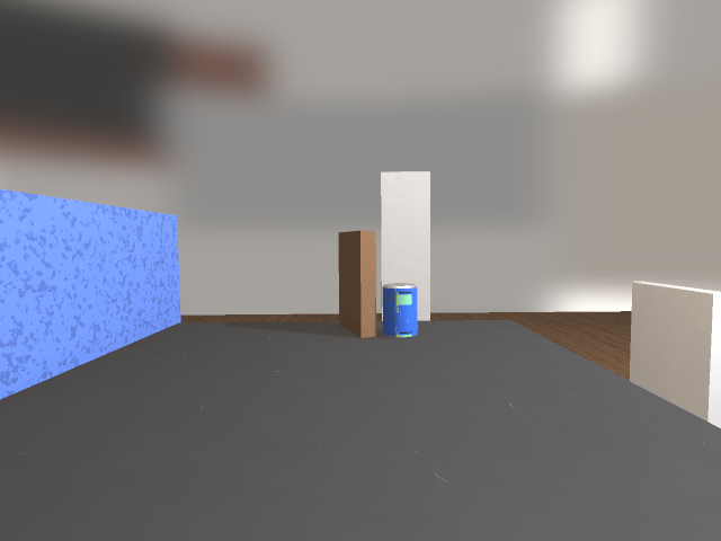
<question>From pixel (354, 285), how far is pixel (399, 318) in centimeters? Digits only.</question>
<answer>12</answer>
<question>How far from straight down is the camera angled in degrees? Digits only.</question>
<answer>86</answer>
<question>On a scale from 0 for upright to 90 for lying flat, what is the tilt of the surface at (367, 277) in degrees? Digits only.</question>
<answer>0</answer>
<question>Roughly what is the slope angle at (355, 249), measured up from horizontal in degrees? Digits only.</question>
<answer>90</answer>
